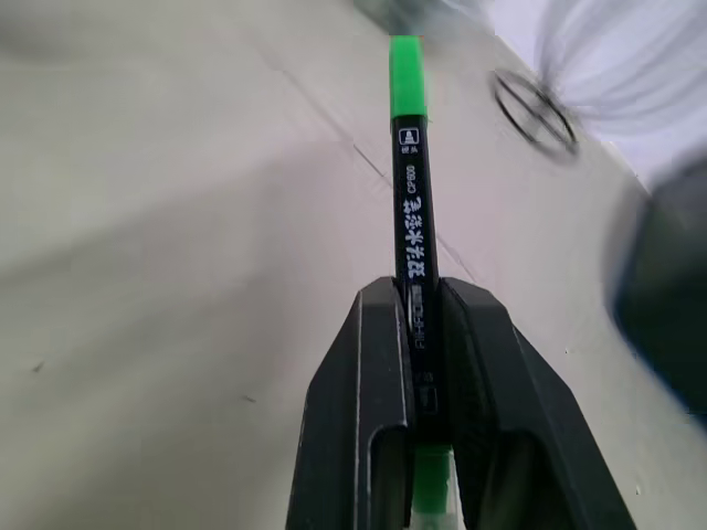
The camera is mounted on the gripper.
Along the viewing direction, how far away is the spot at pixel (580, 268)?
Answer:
39.2 centimetres
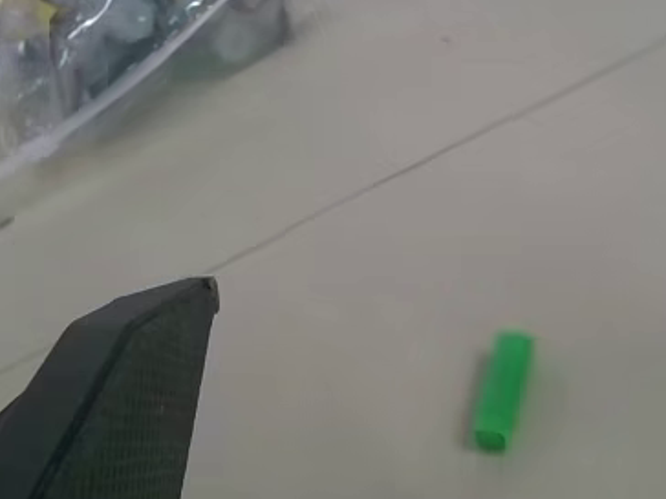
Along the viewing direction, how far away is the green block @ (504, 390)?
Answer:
17.8 centimetres
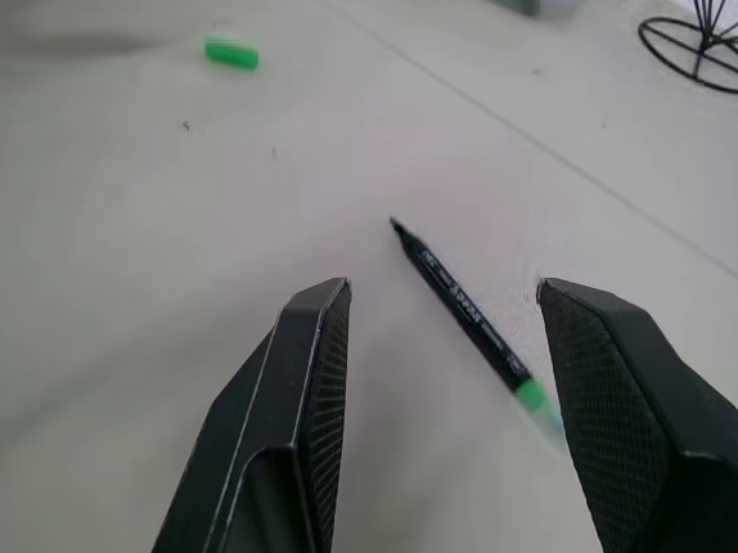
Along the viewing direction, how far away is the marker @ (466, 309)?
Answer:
23.6 centimetres
